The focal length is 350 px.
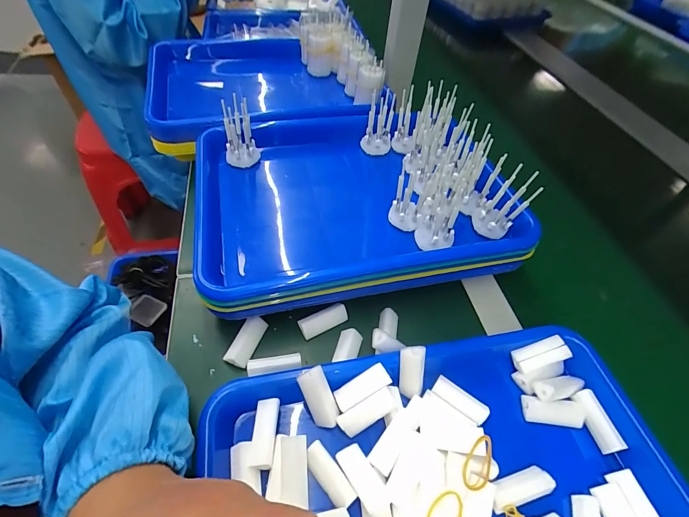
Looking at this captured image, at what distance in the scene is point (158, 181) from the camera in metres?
0.927

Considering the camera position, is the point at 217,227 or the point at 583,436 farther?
the point at 217,227

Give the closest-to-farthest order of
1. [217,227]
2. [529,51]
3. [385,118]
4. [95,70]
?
1. [217,227]
2. [385,118]
3. [95,70]
4. [529,51]

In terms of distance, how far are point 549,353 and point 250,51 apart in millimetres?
625

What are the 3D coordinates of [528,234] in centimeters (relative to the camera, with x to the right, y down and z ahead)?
(17.9, -2.3, 33.7)

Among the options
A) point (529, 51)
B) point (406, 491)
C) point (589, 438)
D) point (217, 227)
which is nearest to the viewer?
point (406, 491)

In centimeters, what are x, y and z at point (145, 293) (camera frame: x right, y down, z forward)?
(-38.0, 6.6, 66.4)

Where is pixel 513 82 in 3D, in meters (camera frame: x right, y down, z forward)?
(0.579, -0.601, 1.190)

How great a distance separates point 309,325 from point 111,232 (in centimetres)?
108.0

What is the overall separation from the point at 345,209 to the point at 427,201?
0.297ft

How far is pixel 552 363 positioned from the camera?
303 mm

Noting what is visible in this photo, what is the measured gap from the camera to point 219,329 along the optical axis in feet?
1.072

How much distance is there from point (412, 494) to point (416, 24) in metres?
0.543

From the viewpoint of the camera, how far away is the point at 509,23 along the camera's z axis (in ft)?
3.041

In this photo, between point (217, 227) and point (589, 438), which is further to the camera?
point (217, 227)

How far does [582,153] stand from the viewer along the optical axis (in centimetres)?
113.1

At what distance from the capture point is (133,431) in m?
0.202

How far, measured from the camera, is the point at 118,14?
2.068 ft

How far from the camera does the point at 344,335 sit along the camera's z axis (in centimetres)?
32.0

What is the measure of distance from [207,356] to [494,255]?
0.917 feet

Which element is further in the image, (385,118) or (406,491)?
(385,118)

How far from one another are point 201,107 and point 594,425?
0.701 meters

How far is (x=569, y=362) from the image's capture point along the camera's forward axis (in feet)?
1.010
